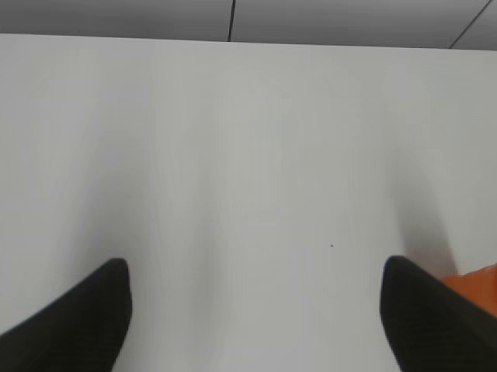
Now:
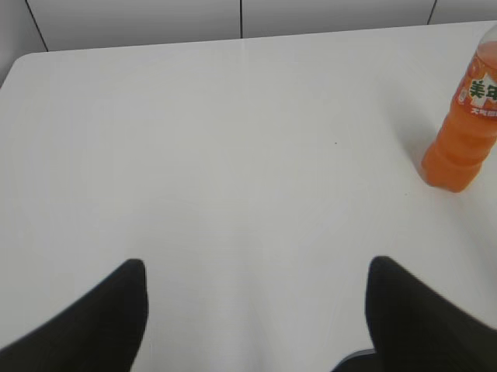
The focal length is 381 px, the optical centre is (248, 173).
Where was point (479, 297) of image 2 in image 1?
out of view
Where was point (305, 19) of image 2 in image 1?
[308, 14]
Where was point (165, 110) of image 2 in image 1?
[117, 174]
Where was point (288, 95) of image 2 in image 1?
[277, 162]
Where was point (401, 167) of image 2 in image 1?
hidden
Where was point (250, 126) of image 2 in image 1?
[227, 214]
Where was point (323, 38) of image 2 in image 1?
[328, 58]
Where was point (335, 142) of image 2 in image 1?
[328, 252]
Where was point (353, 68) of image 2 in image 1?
[360, 120]
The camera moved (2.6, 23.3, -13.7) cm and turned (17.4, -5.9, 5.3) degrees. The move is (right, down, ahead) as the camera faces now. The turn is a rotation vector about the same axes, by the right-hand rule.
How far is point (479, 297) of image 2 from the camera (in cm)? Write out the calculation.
In image 1: out of view, so can't triangulate
Estimated depth ≈ 35.1 cm
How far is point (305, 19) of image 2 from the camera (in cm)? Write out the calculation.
In image 1: (308, 14)
Lens distortion: small
Without the rotation = (308, 14) rotated by (-17.4, 5.9, -5.3) degrees = (334, 130)
Parallax in y = 130 - 19 = 111 px
Pixels from centre = 130 - 173 = -43 px
Depth = (focal length * move down - pixels from centre * move ahead) / parallax = (381 * 23.3 - (-43) * (-13.7)) / 111 = (8877.3 - 589.1) / 111 = 8288.2 / 111 = 74.7 cm
